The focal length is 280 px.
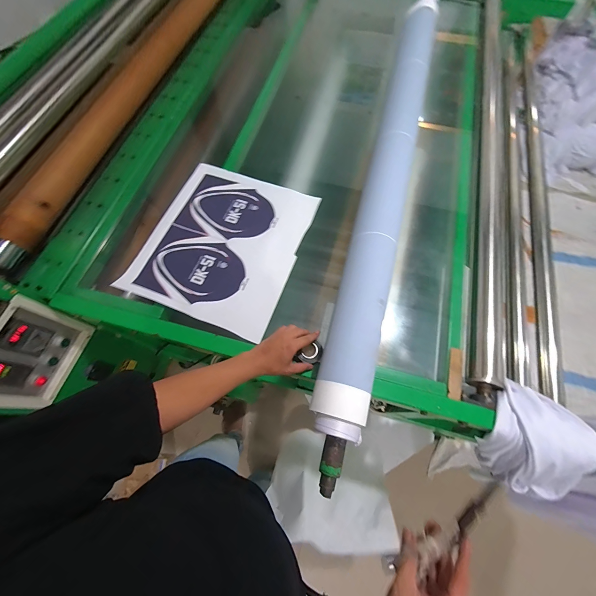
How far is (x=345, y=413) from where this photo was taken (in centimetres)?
50.0

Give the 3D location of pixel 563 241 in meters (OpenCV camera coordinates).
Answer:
(1.609, -0.343, 1.678)

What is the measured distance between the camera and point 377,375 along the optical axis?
616 mm

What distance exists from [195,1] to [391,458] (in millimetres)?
2062

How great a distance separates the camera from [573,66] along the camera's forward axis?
155.1cm

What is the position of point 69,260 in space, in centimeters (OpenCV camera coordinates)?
(-61.3, -10.1, 74.2)

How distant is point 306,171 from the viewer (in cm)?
122.9

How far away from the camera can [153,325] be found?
0.657 meters

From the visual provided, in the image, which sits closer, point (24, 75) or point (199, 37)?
point (24, 75)

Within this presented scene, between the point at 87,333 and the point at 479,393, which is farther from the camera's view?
the point at 87,333

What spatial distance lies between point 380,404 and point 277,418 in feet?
1.938

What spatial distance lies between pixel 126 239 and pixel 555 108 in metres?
2.324

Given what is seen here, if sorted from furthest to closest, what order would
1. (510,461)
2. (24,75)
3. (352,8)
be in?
1. (352,8)
2. (24,75)
3. (510,461)

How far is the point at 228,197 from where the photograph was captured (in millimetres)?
807

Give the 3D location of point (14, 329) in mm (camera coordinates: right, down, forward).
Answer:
(-662, 74, 646)

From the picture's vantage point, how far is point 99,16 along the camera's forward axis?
32.48 inches

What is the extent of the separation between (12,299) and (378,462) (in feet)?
3.965

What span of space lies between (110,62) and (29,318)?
31.37 inches

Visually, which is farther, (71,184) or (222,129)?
(222,129)

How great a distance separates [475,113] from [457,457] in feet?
4.476

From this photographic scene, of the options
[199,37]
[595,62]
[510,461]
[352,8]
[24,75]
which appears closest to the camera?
[510,461]

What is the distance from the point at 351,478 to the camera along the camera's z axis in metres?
0.951

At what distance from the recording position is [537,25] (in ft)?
5.230
